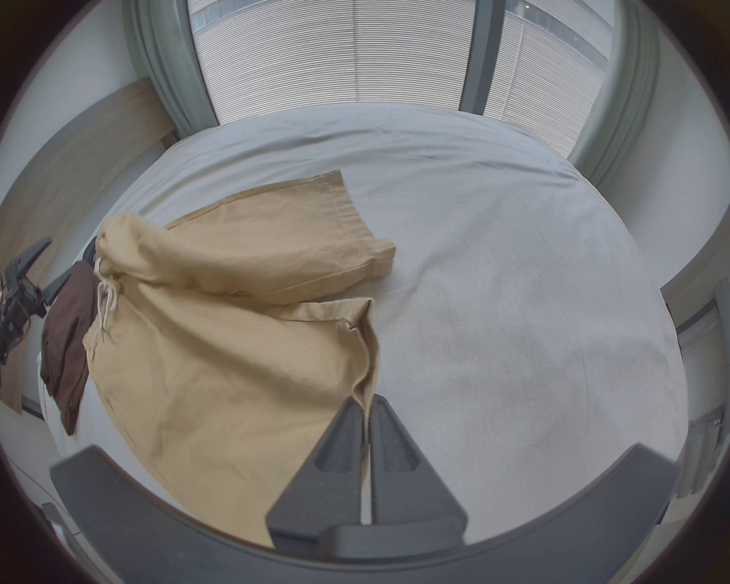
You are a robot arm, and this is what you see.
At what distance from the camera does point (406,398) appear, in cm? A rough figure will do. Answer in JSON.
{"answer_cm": 14}
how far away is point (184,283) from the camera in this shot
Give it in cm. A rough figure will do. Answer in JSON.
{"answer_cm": 14}
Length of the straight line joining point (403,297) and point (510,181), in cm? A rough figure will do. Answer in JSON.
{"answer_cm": 37}
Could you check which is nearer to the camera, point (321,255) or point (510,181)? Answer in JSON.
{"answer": "point (321,255)"}
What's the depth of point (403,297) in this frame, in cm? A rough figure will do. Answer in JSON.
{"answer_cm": 18}
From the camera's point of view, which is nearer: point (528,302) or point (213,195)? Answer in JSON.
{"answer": "point (528,302)"}
